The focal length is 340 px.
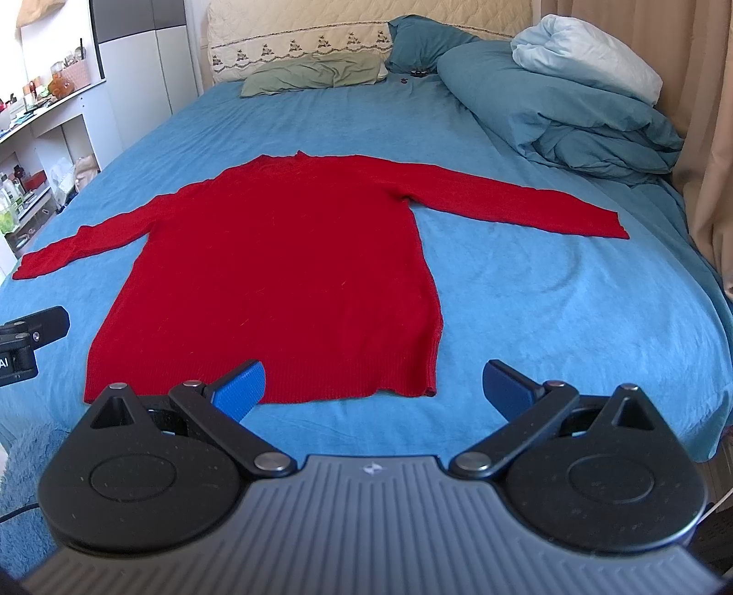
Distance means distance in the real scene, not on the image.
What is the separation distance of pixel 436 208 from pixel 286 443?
1.471 feet

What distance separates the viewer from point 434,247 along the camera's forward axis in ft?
1.674

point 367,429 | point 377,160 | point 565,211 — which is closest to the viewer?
point 367,429

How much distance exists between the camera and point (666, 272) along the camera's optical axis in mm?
420

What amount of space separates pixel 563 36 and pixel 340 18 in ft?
4.338

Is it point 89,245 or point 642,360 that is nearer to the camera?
point 642,360

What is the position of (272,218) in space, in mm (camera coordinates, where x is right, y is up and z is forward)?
(-179, 135, 576)

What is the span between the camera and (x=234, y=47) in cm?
131.8

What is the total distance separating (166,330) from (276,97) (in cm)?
139.3

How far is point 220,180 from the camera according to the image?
27.89 inches

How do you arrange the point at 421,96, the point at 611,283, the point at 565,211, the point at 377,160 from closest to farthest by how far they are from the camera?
the point at 611,283, the point at 565,211, the point at 377,160, the point at 421,96

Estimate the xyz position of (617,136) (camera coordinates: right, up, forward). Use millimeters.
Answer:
(594, 389, 613)

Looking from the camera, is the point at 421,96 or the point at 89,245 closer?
the point at 89,245

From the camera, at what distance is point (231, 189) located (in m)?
0.670

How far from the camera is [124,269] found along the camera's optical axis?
0.472m

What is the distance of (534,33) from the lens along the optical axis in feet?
2.144

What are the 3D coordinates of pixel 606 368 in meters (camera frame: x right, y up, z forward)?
(0.272, -0.085, 0.329)

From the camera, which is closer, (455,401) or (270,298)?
(455,401)

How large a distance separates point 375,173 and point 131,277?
499 mm

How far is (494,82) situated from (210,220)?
0.788 metres

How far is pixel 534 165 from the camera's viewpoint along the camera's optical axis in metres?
0.701

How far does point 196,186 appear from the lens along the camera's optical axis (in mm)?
697

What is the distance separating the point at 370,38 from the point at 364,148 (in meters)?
1.142
